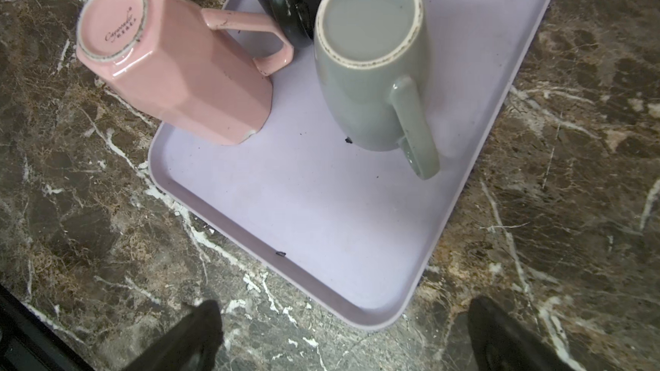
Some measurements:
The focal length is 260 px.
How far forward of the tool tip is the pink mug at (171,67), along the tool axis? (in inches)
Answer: 4in
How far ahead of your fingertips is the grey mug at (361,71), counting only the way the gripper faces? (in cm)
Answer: 7cm
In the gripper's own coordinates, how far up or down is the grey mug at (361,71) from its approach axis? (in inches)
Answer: up: 3in
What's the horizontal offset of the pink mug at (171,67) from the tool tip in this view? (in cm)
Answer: left: 10cm
